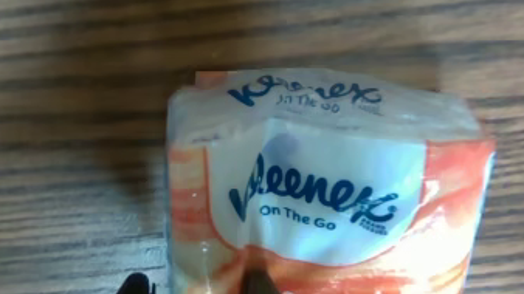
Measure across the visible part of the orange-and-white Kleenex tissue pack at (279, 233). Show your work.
Real span ~ 5.2 cm
Opposite edges: (169, 233), (475, 233)
Span in the image = 475 - 169 = 306 px
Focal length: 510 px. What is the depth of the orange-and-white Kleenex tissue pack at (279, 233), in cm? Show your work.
Distance = focal length * real span / span in the image = 510 * 5.2 / 306 = 8.7 cm
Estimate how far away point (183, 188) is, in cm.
8.3
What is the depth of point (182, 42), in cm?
9.3
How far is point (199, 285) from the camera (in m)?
0.085
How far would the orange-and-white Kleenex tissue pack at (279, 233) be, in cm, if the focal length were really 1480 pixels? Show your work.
Distance = focal length * real span / span in the image = 1480 * 5.2 / 306 = 25.2 cm
